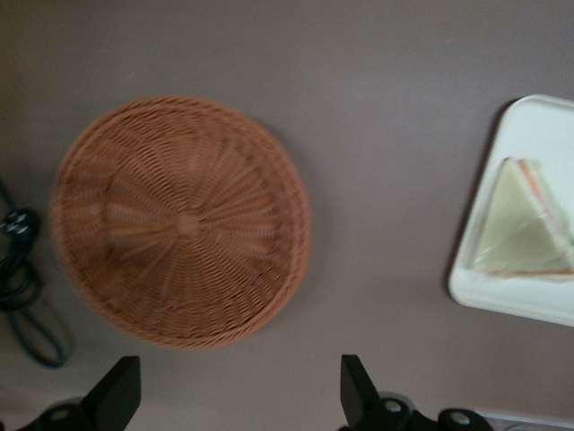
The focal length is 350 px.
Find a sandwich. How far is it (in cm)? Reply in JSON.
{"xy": [524, 223], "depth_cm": 44.1}
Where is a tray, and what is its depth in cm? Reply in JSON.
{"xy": [538, 134], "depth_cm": 42.0}
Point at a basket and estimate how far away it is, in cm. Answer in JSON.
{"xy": [178, 223], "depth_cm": 43.9}
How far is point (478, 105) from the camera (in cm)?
41.5
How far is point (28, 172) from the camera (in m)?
0.438
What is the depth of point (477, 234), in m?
0.445
